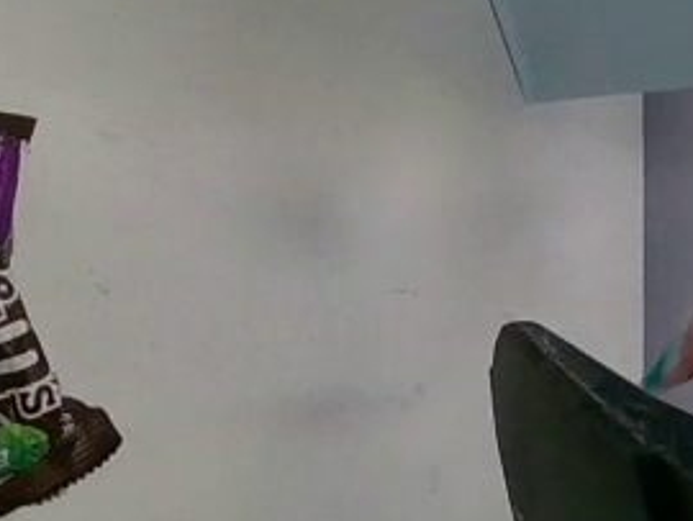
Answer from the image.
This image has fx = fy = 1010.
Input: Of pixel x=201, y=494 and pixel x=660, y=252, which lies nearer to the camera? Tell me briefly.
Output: pixel x=201, y=494
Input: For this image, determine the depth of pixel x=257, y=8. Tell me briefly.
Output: Estimated at 41.8 centimetres.
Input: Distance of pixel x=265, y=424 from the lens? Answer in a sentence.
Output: That's 42.3 centimetres.
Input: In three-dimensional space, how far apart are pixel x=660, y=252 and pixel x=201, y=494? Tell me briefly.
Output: Best guess: 54.8 centimetres.
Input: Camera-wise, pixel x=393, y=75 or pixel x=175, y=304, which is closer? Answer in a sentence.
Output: Pixel x=175, y=304 is closer to the camera.
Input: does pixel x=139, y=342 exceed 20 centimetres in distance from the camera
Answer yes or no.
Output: yes
